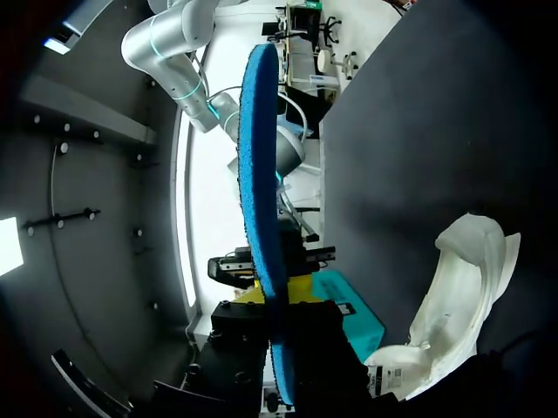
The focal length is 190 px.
- How far is the point at column 191, row 153 from where the picture was taken, in feet? Round it.
- roughly 10 ft
- What's the spatial distance between the point at column 308, row 178 and the point at column 189, row 283, in feet? Round it.
- roughly 9 ft
- How far from the camera would you say the point at column 329, row 91 is, in feet? Round it.
- roughly 8 ft
- What's the depth of the point at column 139, row 165 in this frame, in feet? Round it.
- roughly 8 ft
